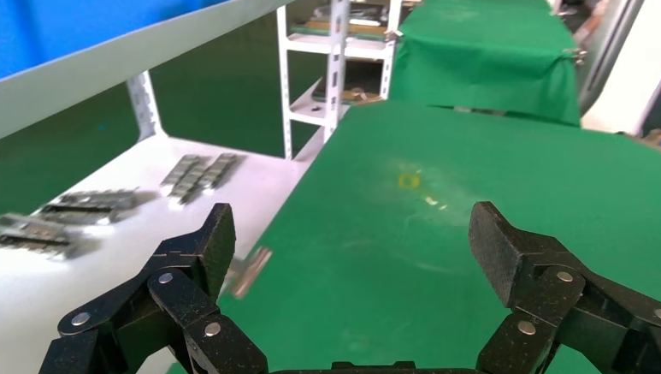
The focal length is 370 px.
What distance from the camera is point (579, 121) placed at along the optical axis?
1.249 meters

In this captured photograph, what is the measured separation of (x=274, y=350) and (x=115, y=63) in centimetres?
27.9

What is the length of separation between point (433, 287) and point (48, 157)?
7.463ft

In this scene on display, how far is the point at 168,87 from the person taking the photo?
2758 mm

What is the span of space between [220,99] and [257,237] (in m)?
2.226

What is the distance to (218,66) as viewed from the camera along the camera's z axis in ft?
10.233

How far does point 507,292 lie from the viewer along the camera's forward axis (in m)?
0.129

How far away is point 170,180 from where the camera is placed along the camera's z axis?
71.9 centimetres

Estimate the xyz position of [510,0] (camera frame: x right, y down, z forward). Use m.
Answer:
(0.862, -0.897, 1.794)

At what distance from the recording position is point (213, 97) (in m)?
2.654

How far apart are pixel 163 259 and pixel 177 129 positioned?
2378mm

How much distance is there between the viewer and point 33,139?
209.3cm

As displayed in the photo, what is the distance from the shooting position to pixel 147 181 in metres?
0.726

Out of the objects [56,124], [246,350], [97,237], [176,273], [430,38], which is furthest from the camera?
[56,124]

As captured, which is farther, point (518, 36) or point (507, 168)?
point (518, 36)

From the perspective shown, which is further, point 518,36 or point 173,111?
point 173,111

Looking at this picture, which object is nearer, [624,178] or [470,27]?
[624,178]

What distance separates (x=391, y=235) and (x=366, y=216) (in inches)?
1.83

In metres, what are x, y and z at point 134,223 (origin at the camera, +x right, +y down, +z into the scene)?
(-0.334, 0.063, 0.625)

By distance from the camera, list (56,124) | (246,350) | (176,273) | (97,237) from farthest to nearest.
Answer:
(56,124) > (97,237) > (176,273) > (246,350)

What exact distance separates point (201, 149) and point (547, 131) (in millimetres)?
724

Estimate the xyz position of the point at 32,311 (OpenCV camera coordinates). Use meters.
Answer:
(-0.372, 0.155, 0.452)

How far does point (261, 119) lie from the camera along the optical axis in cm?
242.6
